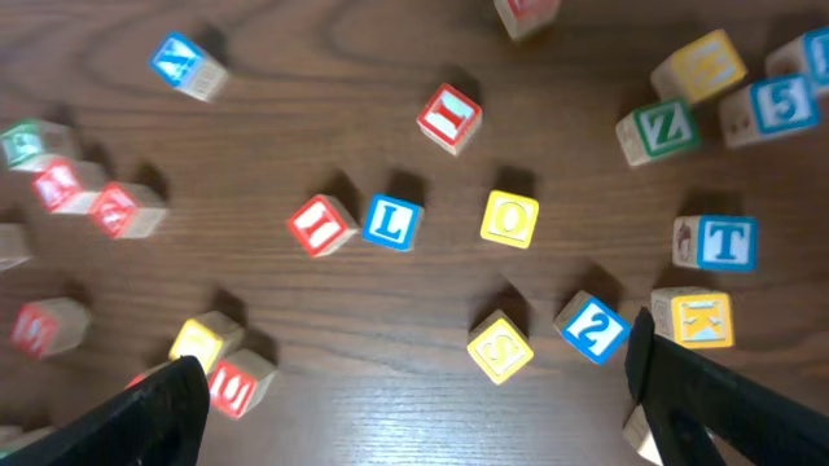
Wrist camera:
Gripper needs to face the green block at (666, 124). What's the shift across and up/down? Answer: 14.6 centimetres to the right and 2.7 centimetres up.
How far off are the gripper fingertips from the pale block at (211, 335)? Answer: About 23.2 centimetres.
Should you shift left or right to be lined up with the yellow block at (511, 215)? Answer: Right.
From the fingertips, how far forward (along the gripper axis) is the yellow block at (511, 215)? Answer: About 16.2 centimetres.
how much further does the gripper need to advance to be level with the green block at (666, 124) Answer: About 17.2 centimetres.
